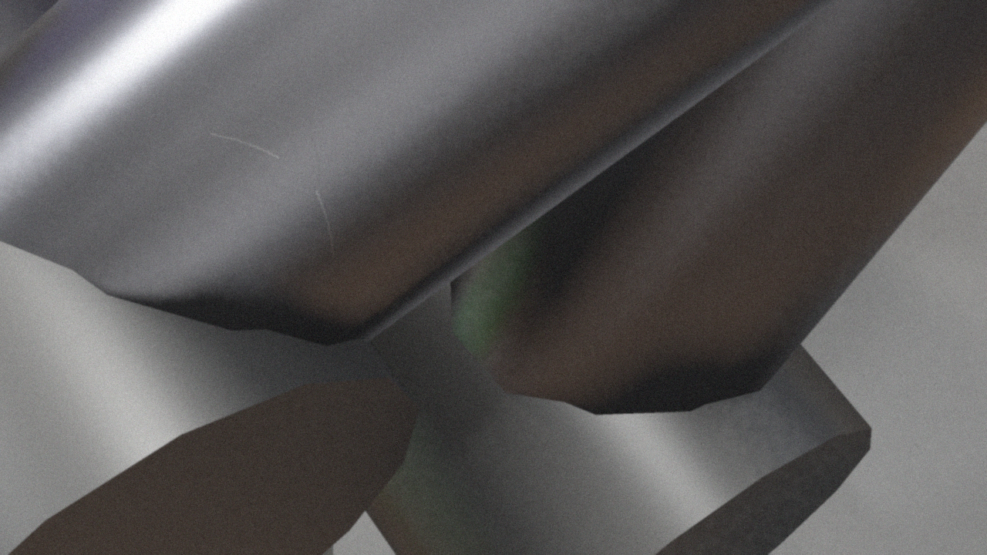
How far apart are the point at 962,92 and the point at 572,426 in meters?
0.098

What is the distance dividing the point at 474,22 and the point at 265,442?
7.4 cm

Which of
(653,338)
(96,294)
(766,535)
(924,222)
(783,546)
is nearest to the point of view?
(96,294)

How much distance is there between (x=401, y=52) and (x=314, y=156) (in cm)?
2.0

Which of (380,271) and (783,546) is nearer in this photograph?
(380,271)

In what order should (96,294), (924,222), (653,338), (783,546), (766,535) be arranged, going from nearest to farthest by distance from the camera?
(96,294) < (653,338) < (766,535) < (783,546) < (924,222)

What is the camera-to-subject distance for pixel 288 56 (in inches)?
8.98

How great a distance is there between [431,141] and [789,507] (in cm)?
15.9

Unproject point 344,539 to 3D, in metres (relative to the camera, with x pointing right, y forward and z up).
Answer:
(-0.041, 0.472, -0.073)

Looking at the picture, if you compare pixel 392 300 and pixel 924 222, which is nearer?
pixel 392 300

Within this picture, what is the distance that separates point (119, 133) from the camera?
23.8 centimetres

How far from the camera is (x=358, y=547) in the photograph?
471mm

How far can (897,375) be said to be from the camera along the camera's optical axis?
1.727ft

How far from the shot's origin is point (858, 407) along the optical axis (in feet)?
1.713

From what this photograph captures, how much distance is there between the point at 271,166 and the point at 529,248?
81 millimetres

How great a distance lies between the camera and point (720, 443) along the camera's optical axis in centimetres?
31.4

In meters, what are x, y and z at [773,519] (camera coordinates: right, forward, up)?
(0.058, 0.356, -0.050)

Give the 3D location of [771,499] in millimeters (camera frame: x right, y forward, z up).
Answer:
(55, 336, -44)

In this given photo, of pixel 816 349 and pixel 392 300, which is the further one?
pixel 816 349

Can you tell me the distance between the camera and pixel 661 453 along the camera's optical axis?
31.3cm

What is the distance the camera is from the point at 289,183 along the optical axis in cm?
23.4

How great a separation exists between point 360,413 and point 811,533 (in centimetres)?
26.8

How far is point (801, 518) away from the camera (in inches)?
14.95
